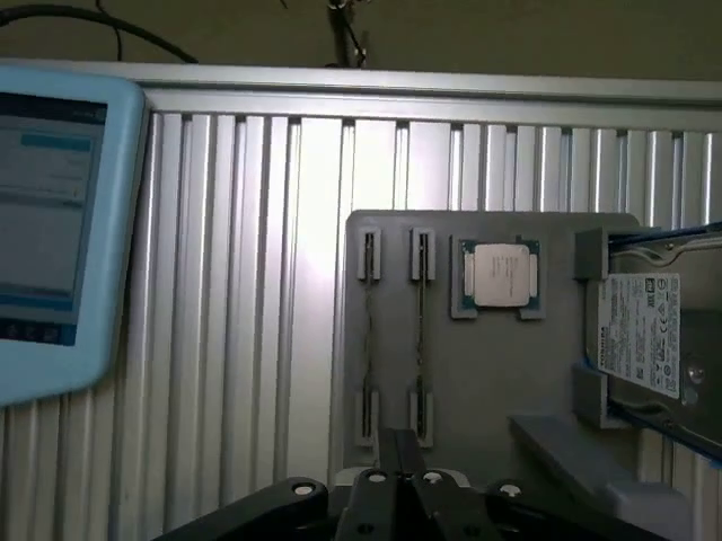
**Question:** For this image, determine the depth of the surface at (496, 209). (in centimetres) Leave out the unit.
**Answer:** 32.1

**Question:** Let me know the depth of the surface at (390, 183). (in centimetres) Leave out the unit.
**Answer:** 32.5

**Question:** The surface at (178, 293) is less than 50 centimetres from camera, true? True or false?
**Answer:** True.

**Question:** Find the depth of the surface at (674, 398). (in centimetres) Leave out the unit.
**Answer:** 21.5

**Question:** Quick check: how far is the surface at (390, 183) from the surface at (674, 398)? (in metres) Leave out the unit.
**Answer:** 0.214

